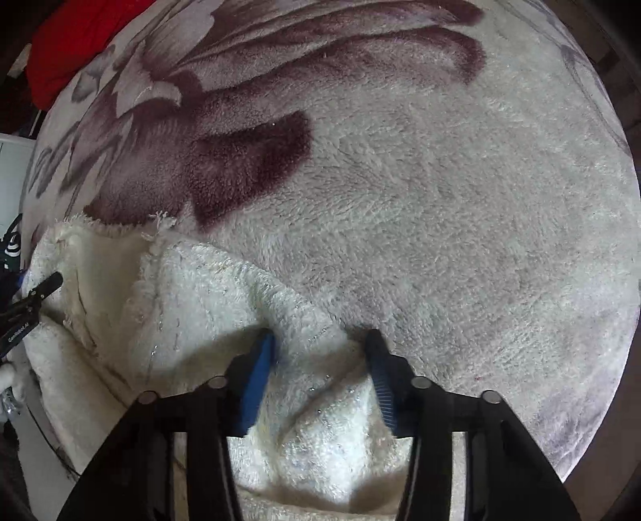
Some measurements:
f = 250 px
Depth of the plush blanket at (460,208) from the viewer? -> Approximately 93mm.
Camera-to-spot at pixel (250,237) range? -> Approximately 113mm.
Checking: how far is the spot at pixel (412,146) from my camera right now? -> Approximately 95mm.
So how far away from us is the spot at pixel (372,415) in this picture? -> Approximately 99mm.
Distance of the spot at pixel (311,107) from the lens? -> Approximately 103mm.
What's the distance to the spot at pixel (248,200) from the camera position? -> Approximately 110mm.
